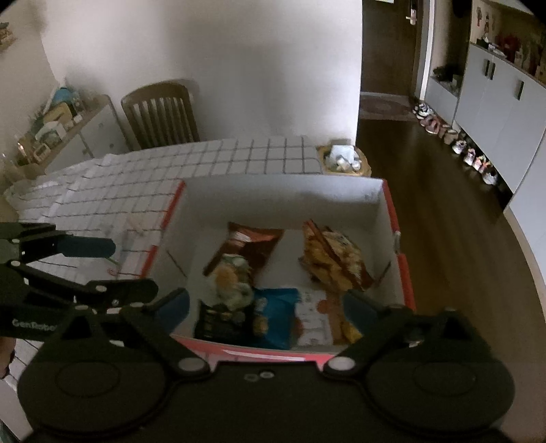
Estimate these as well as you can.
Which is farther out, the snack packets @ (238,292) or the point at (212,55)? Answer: the point at (212,55)
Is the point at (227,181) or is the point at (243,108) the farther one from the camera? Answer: the point at (243,108)
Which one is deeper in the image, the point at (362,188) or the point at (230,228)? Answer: the point at (230,228)
